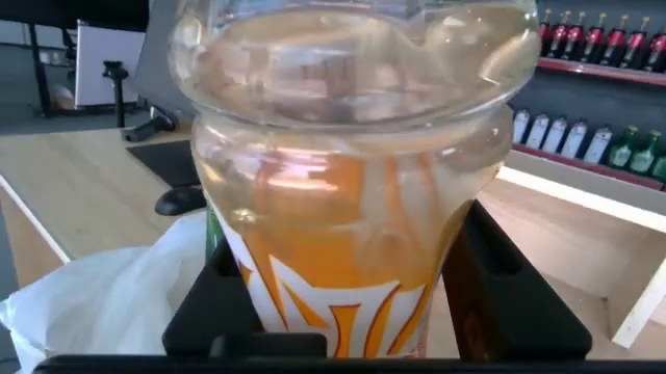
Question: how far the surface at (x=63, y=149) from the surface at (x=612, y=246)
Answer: Estimated: 38.3 inches.

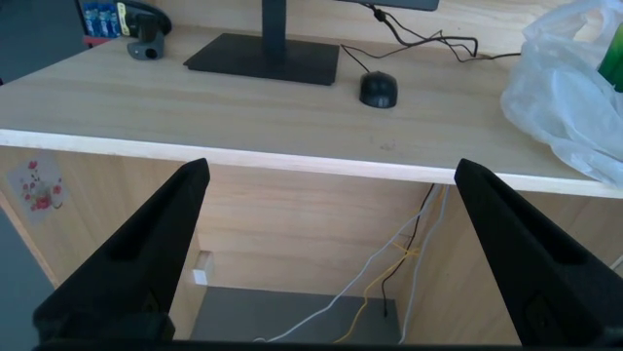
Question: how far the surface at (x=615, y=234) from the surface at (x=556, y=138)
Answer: Estimated: 8.0 inches.

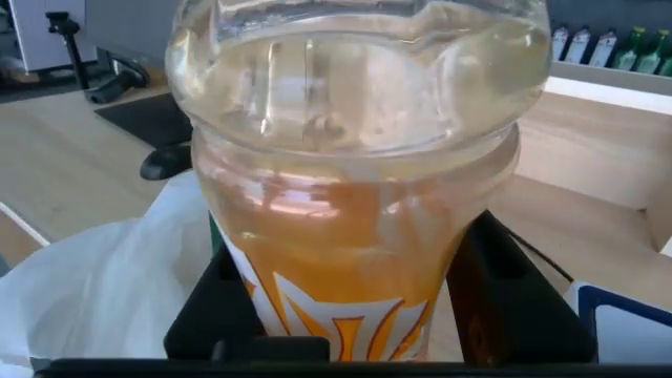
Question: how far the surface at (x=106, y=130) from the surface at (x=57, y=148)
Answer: Estimated: 3.0 inches.

